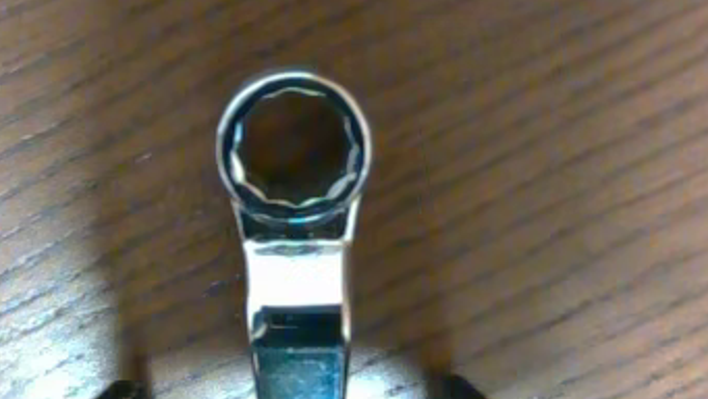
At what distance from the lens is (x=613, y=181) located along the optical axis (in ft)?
0.30

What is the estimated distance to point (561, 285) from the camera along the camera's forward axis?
9.5 centimetres

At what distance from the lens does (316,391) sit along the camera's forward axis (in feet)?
0.27

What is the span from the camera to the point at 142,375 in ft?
0.30

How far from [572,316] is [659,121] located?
0.092ft

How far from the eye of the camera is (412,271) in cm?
9.2

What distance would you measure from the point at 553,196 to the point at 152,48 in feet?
0.18

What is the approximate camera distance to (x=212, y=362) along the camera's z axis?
9.3cm

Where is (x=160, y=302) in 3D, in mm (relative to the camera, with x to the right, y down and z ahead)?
(-26, 14, 90)

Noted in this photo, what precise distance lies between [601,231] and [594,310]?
0.037 ft

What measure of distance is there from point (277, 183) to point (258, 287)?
0.01 meters

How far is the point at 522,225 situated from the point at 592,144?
0.01 meters

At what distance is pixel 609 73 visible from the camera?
0.288 ft

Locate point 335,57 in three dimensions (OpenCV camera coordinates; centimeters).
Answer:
(-0.2, -1.8, 8.4)

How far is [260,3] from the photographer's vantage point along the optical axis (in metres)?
0.08

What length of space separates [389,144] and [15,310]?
2.19 inches

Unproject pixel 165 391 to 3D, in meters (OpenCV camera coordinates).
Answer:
(-0.027, 0.027, 0.094)

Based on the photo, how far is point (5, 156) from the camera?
0.08 m
